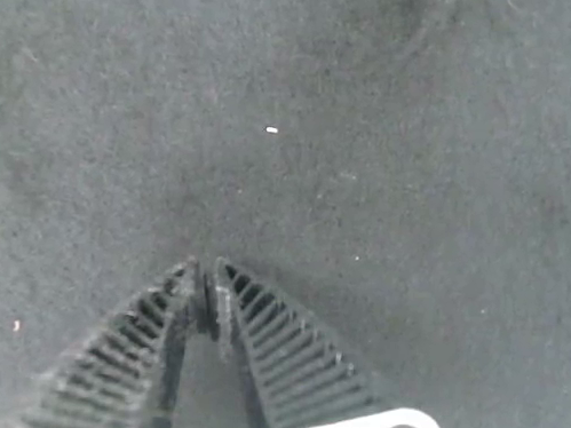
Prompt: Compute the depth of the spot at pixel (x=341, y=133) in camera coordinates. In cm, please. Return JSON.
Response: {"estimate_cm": 13.6}

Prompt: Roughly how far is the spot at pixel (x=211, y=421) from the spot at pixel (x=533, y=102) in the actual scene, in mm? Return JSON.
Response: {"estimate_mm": 123}

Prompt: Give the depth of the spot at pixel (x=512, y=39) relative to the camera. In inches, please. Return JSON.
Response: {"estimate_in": 5.7}

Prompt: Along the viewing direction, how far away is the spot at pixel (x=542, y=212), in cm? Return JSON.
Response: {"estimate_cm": 15.5}

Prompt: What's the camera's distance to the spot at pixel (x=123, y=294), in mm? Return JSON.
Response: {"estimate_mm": 125}

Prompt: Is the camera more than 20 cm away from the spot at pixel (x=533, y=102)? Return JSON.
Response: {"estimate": false}

